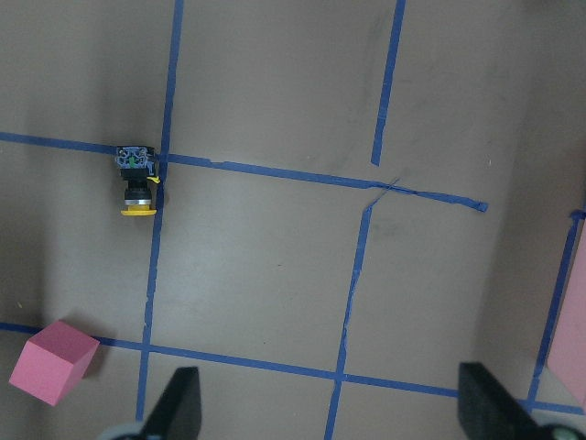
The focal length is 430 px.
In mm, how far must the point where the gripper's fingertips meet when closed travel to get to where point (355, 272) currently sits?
348

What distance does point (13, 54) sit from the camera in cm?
48.7

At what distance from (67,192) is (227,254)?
0.20 meters

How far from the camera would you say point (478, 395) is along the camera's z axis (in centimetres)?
12.9

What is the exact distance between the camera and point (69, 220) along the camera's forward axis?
51.0 cm

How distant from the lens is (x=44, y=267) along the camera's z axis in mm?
518

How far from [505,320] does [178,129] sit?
44.5cm

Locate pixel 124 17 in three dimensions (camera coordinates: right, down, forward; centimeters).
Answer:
(-19.1, -22.9, 47.7)

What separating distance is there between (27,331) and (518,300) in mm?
600

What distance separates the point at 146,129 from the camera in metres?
0.49

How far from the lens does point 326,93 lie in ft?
1.57

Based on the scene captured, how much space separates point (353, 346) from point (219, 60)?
1.211 ft

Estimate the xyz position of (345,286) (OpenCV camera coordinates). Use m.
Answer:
(0.061, 0.077, 0.506)

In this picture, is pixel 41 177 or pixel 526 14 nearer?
pixel 526 14

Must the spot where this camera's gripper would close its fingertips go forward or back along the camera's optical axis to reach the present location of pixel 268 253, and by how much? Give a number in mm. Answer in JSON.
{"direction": "forward", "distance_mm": 344}

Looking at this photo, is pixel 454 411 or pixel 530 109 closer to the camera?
pixel 530 109

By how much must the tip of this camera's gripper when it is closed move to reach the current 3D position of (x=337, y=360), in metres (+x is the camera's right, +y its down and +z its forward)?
(0.040, 0.112, 0.357)

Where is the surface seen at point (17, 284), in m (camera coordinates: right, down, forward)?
(-0.341, 0.078, 0.523)

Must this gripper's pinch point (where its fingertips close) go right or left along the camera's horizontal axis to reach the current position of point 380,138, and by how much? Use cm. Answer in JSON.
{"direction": "right", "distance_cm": 8.6}

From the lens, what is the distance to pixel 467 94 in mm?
473

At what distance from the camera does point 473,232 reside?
0.49m

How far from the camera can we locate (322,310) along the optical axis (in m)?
0.51

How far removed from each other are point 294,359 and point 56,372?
27.1 centimetres

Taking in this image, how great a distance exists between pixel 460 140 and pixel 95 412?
0.56m
